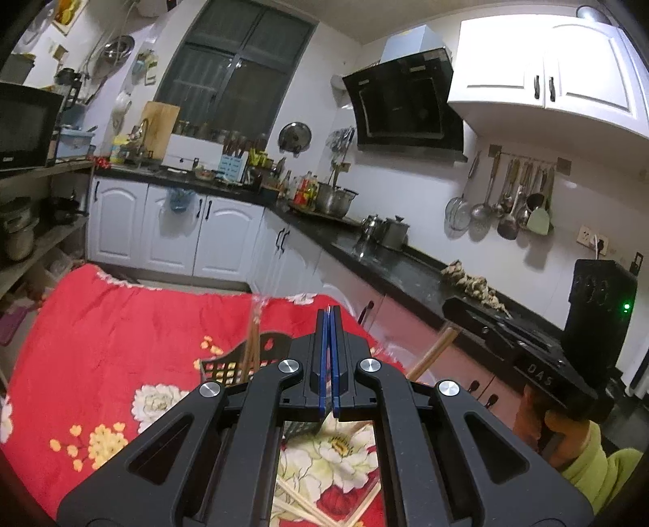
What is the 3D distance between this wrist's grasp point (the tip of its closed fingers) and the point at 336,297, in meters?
0.777

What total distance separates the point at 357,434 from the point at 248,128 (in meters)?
2.298

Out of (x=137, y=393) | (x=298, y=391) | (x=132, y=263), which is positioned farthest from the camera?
(x=132, y=263)

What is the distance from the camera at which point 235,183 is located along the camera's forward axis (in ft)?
6.181

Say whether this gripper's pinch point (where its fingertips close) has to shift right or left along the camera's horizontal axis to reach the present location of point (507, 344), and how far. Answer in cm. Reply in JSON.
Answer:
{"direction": "right", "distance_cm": 11.8}

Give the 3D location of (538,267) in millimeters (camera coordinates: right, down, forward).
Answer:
(855, 38, 727)

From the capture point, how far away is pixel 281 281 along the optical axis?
1319mm

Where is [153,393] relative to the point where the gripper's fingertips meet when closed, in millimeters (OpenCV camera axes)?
(-252, 165, 136)

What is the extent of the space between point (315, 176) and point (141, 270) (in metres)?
1.632

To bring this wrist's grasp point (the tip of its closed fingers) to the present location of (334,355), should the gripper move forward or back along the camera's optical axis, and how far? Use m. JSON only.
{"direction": "back", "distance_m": 0.045}

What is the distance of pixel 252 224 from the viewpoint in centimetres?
166.9

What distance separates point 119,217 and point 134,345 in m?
1.363

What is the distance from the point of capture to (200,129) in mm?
1732

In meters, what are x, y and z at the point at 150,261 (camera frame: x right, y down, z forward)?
(-1.185, 0.021, 1.414)

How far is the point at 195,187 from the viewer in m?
1.388

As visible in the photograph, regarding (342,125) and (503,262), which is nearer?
(503,262)

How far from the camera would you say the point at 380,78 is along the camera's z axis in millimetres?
1169

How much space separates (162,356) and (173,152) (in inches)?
75.96

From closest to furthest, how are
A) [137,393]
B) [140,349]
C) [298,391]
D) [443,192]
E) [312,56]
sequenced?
1. [298,391]
2. [137,393]
3. [140,349]
4. [443,192]
5. [312,56]

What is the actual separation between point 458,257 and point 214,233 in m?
1.467

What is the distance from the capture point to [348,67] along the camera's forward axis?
2.012 metres

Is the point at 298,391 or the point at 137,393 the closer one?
the point at 298,391

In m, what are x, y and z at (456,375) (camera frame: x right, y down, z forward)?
(0.305, 0.270, 0.471)

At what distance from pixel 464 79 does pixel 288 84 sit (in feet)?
5.570

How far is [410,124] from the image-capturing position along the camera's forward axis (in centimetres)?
120.4

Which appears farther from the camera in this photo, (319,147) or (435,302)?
(319,147)

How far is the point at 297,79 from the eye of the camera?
6.168 feet
